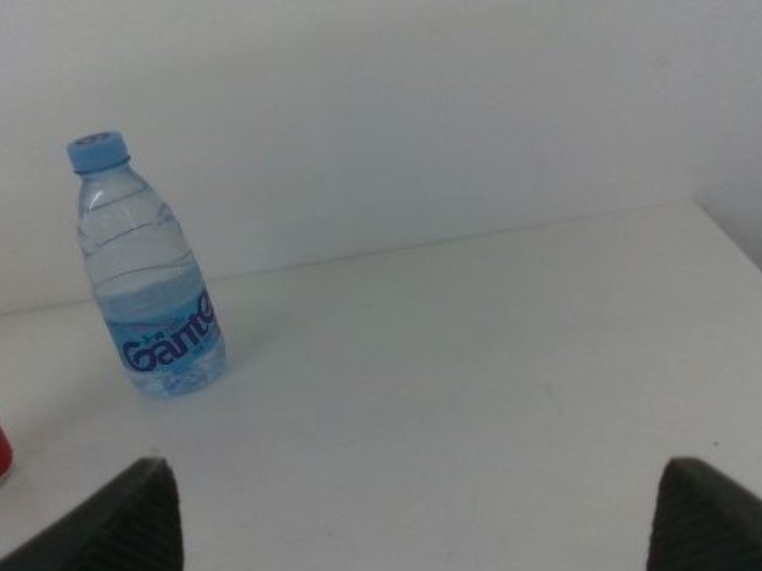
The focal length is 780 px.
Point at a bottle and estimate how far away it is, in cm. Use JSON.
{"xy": [152, 294], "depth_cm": 47.1}
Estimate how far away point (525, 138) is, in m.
0.605
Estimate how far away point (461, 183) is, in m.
0.622
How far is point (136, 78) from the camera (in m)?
0.579
